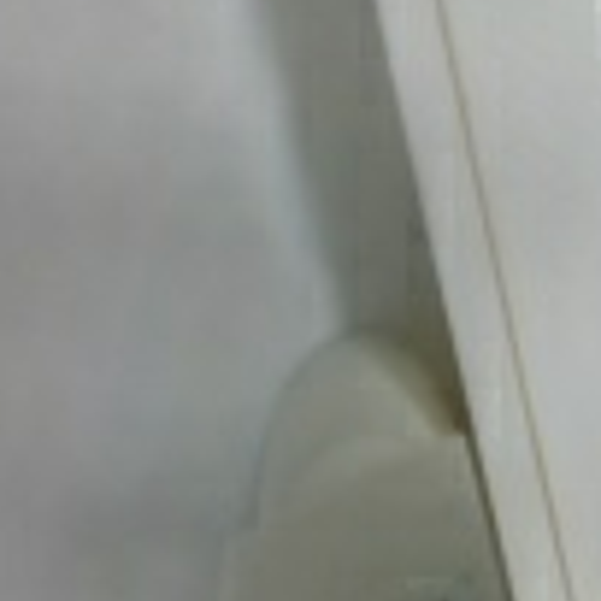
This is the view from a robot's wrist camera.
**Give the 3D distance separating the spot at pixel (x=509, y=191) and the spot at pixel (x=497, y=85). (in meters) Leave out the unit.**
0.007

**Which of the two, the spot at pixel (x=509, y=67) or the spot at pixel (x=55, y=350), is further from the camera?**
spot at pixel (x=55, y=350)

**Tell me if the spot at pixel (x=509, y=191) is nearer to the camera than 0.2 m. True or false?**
True.

